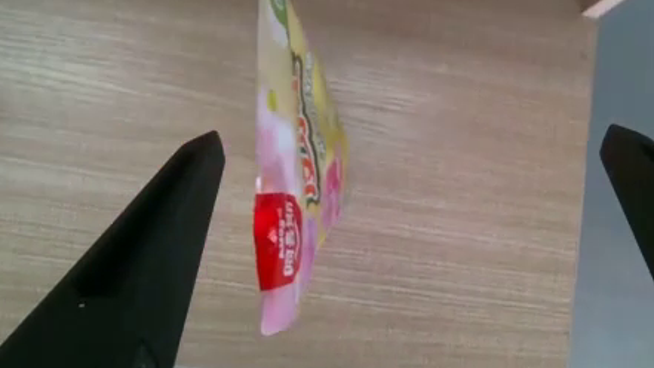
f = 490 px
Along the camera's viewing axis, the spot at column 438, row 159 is 14.1 inches out.
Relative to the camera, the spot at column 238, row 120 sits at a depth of 13.9 inches.
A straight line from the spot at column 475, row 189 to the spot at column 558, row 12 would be 6.3 inches long.
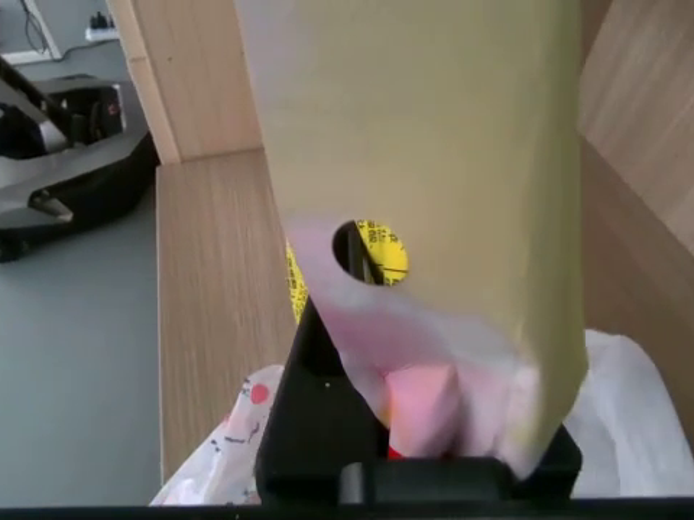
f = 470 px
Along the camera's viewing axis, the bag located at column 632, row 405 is 8.5 inches out.
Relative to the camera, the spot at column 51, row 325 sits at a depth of 43.9 inches.
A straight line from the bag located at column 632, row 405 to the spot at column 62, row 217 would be 57.2 inches long.
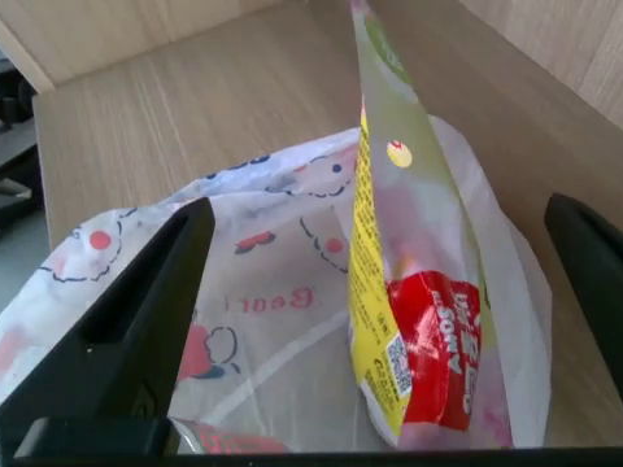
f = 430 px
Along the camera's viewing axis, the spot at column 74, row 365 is 2.9 inches out.
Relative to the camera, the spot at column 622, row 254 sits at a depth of 3.5 inches.
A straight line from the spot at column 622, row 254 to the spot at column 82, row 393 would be 4.3 inches long.
